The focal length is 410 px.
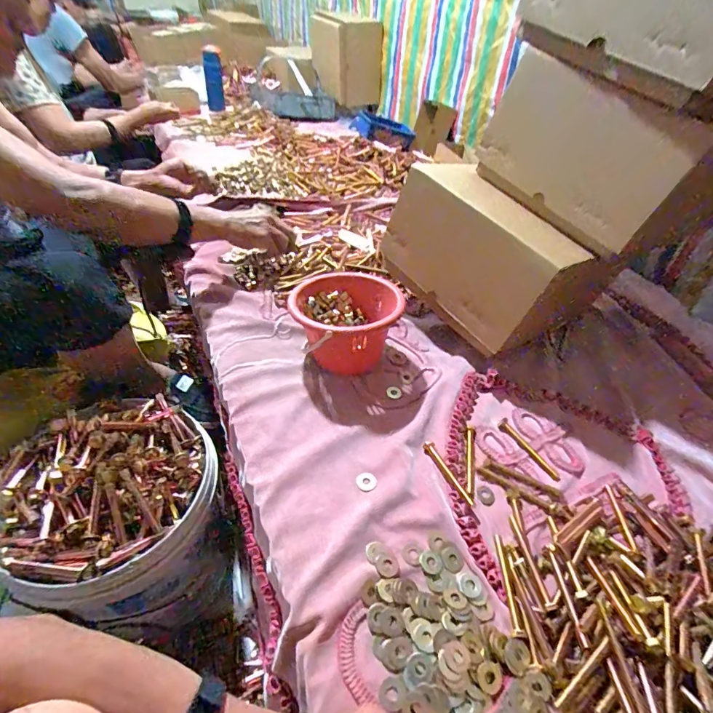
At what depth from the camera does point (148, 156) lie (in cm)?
140.4

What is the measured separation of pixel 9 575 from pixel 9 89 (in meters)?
1.136

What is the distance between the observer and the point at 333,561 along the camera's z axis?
1.457ft

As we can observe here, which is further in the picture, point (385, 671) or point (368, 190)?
point (368, 190)

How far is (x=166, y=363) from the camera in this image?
939mm

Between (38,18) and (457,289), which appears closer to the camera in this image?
(457,289)

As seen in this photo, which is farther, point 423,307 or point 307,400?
point 423,307

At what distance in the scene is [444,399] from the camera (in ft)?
2.073

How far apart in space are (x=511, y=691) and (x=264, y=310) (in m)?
0.632

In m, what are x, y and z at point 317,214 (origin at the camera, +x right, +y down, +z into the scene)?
(-0.101, -0.366, 1.049)

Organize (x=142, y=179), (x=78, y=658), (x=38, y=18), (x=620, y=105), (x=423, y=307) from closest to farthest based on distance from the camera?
(x=78, y=658) → (x=620, y=105) → (x=423, y=307) → (x=142, y=179) → (x=38, y=18)

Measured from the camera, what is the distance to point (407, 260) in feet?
2.439

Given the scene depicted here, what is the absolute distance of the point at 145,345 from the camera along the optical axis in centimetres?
89.2

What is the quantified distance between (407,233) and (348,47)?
5.565 ft

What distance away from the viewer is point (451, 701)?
0.371m

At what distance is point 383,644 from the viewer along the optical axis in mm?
401

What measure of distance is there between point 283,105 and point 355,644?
201.4 cm

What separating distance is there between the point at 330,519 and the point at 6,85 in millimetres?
1279

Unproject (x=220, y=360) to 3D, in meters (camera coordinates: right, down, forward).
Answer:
(-0.228, 0.007, 0.677)

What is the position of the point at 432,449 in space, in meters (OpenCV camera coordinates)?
(0.106, 0.129, 0.566)

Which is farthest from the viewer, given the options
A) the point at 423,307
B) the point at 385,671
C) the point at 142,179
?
the point at 142,179

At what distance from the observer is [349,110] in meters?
1.880

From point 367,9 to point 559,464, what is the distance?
2327 mm
